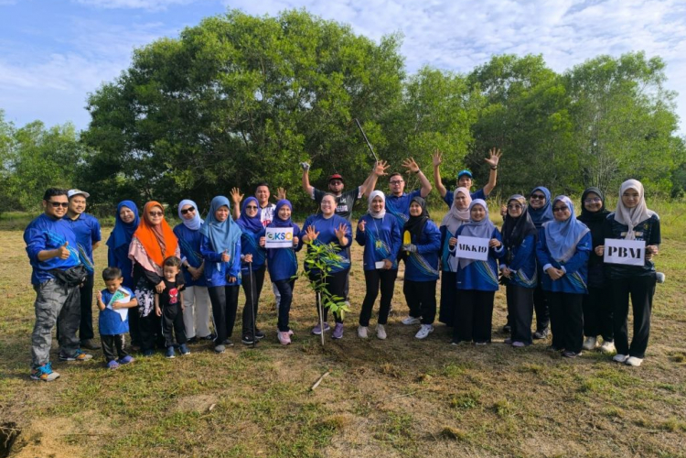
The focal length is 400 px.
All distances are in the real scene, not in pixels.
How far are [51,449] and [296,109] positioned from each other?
17.4m

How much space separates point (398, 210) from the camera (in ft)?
19.0

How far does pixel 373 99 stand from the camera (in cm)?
2053

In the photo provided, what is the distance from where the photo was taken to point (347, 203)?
6.05 metres

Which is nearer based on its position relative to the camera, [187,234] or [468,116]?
[187,234]

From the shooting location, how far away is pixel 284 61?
59.3 feet

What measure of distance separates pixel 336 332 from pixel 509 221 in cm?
263

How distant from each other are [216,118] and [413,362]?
53.2 ft

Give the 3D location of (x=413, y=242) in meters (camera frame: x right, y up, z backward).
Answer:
(0.94, -0.17, -5.25)

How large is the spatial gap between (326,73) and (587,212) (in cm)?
1731

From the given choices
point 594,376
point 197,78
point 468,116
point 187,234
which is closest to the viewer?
point 594,376

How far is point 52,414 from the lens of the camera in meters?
3.59

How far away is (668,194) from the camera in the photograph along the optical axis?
902 inches

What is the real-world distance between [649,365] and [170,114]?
2044 cm

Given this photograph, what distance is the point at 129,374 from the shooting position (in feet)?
14.1

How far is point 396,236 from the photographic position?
518cm

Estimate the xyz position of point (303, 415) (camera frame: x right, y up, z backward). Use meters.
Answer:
(-0.35, -1.64, -3.50)

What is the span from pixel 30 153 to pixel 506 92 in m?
40.2

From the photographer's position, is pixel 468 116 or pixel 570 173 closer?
pixel 468 116

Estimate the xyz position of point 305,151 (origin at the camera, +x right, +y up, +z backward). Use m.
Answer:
(-1.81, 3.77, -19.42)

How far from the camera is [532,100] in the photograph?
2866 centimetres

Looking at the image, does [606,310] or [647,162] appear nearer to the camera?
[606,310]

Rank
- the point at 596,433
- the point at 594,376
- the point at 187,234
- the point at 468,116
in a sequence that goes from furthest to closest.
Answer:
1. the point at 468,116
2. the point at 187,234
3. the point at 594,376
4. the point at 596,433
